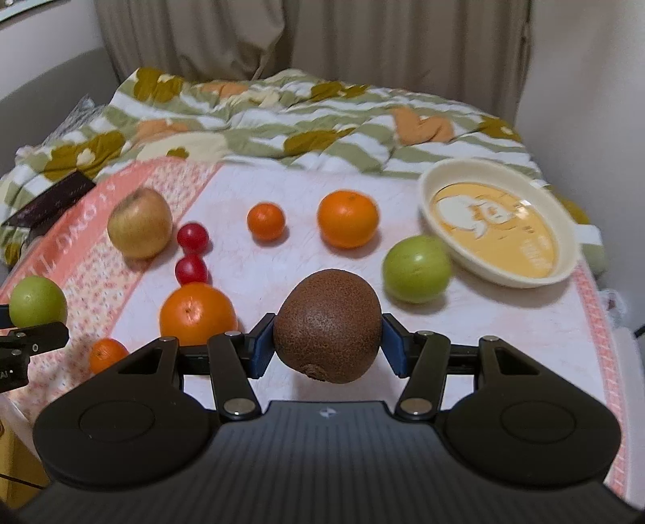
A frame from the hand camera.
the cream bowl near 564,225 or the kiwi near 328,325 in front	kiwi
d(the kiwi near 328,325, the cream bowl near 564,225) (cm)	32.8
point 446,258 depth (from camera) (cm)	21.8
depth reading for the yellowish apple near 140,223 (cm)	23.7
camera-to-point 273,30 distance (cm)	100.9
nearest pick (point 447,24, point 260,227)	point 260,227
